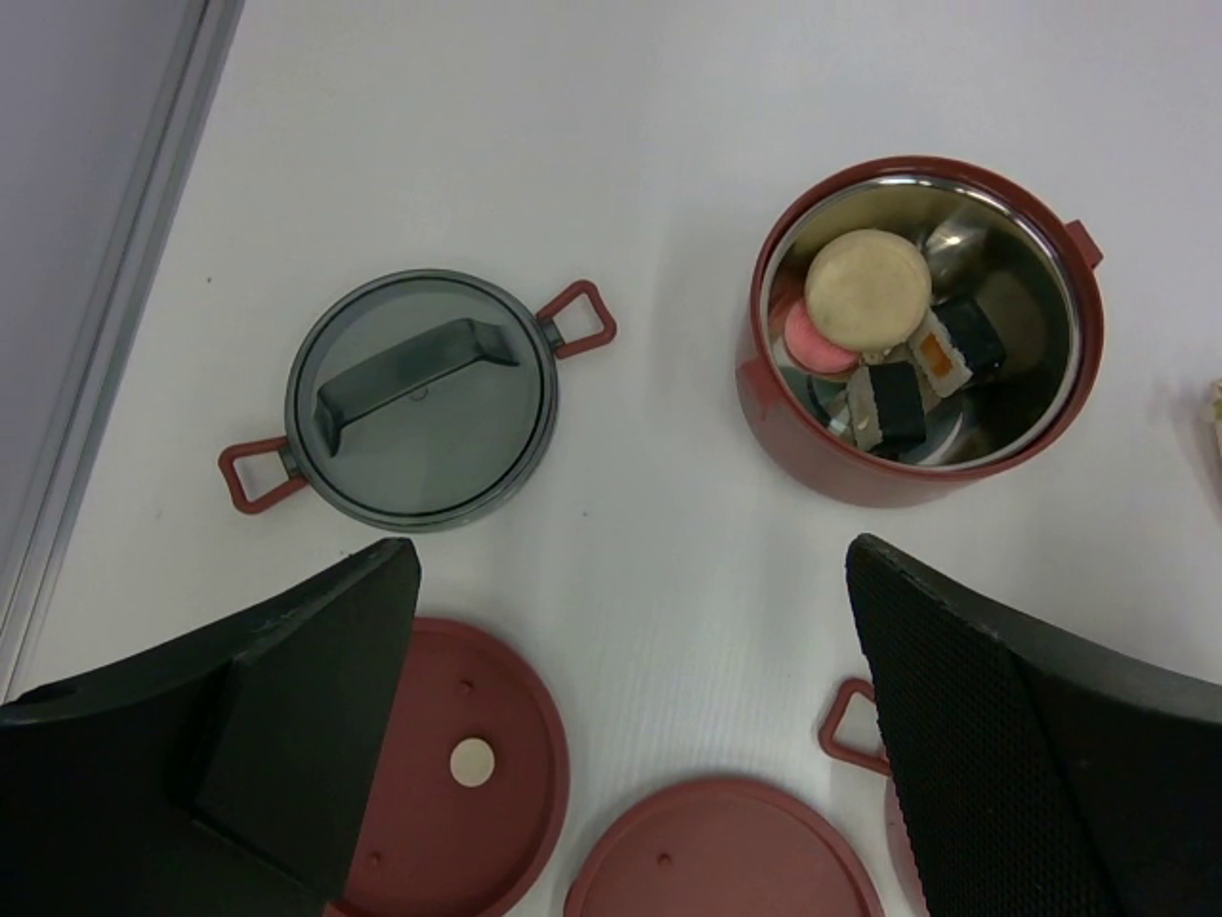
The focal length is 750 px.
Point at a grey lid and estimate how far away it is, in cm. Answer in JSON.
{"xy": [422, 383], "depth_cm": 35.5}
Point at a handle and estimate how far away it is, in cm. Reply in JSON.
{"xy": [566, 348], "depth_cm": 40.0}
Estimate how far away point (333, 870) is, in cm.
11.0
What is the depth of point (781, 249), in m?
0.33
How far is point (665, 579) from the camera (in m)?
0.38
